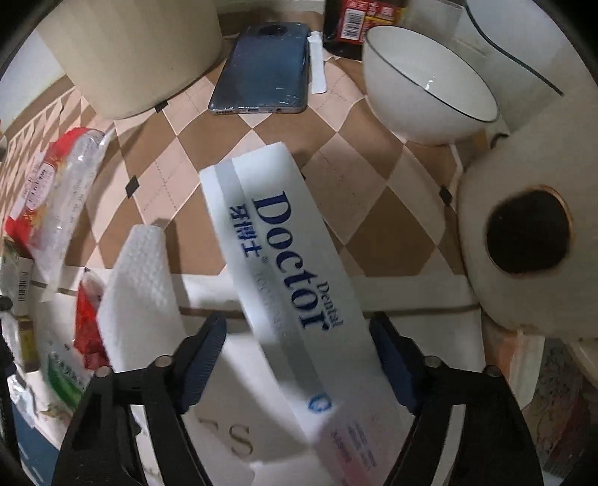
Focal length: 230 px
The point at (225, 234) sits 8.6 centimeters from the camera.
The point at (441, 161) sits 12.4 centimeters from the camera.
The point at (357, 196) sits 11.6 centimeters from the camera.
